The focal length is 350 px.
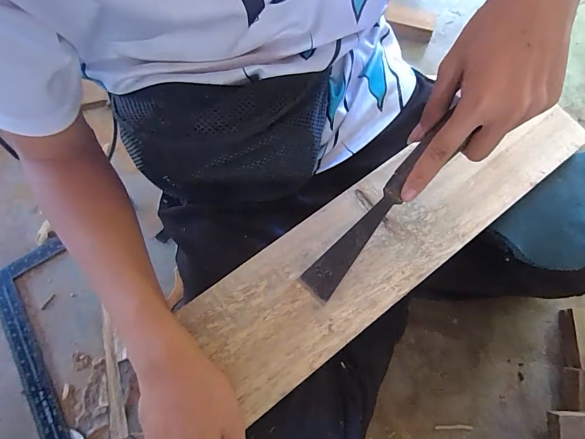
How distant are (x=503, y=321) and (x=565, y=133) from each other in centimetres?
32.5

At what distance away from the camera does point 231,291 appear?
330 millimetres

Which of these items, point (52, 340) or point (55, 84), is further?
point (52, 340)

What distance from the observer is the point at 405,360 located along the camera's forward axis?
21.93 inches

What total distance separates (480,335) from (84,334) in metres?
0.68

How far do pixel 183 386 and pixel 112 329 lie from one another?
16.20 inches

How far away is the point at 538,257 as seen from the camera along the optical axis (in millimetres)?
387

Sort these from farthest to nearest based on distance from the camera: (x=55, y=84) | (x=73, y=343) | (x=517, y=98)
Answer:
(x=73, y=343) → (x=55, y=84) → (x=517, y=98)

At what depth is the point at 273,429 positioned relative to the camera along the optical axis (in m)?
0.32

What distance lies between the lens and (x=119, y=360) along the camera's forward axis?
1.934ft

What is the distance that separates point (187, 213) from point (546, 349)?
0.59 m

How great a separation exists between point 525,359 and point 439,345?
138 mm

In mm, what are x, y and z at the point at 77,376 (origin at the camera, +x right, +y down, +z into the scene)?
(-354, 261, 590)

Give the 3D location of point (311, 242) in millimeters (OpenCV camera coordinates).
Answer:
(20, 23, 346)

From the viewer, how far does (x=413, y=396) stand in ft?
1.76

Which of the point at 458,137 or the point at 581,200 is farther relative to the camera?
the point at 581,200

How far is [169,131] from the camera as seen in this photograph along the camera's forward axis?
1.049ft

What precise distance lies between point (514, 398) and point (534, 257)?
0.917 ft

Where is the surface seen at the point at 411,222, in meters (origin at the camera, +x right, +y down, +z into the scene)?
(0.124, 0.003, 0.355)

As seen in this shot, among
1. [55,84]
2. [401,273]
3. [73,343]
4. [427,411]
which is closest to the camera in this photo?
[55,84]

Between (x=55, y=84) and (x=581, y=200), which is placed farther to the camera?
(x=581, y=200)

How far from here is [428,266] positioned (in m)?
0.34

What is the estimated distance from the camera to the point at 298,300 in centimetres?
32.8
